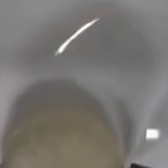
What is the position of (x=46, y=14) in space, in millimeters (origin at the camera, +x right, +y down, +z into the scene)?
(-23, -42, 222)

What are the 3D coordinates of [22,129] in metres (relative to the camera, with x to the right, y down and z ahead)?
(-0.038, 0.027, 0.217)

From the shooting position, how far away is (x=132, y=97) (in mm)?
242

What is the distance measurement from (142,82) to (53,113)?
63 mm

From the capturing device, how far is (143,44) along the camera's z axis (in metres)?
0.238

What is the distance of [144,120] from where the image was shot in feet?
0.799

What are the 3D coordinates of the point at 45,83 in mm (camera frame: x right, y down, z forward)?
(-25, 0, 235)

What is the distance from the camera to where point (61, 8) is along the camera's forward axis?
223mm

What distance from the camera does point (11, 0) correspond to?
0.703ft

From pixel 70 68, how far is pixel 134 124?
0.056m

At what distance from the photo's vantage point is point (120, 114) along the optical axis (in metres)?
0.242

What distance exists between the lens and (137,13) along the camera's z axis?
0.764 feet

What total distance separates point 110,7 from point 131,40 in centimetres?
2.5

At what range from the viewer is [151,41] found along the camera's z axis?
0.238 meters

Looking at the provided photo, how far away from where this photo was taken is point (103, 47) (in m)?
0.236
